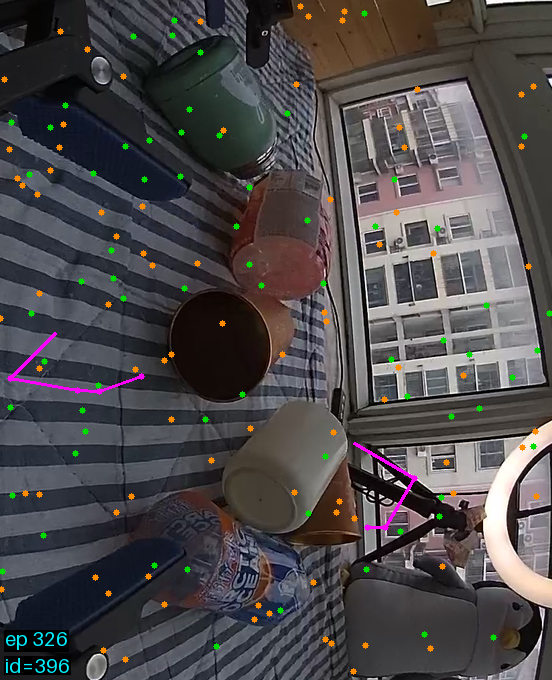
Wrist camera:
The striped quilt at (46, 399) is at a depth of 181 mm.
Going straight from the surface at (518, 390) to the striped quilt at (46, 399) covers 592 mm.
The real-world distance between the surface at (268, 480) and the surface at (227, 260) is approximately 185 mm.
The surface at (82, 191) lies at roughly 214 mm from the camera.
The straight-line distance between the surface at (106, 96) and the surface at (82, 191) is 169 mm.
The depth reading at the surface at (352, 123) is 788 mm.
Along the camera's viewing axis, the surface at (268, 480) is 272 mm out.
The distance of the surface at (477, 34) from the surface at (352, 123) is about 344 mm.
